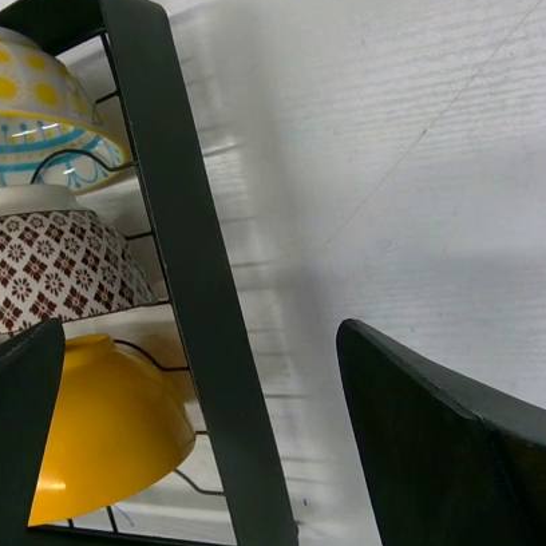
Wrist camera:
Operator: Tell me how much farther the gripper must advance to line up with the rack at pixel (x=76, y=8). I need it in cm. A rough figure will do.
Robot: ~15 cm
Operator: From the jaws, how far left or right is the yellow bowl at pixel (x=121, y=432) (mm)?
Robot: left by 33 mm
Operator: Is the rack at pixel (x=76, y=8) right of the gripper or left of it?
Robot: left
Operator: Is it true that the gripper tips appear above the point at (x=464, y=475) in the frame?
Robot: yes
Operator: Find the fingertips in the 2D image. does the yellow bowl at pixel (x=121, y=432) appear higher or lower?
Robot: lower
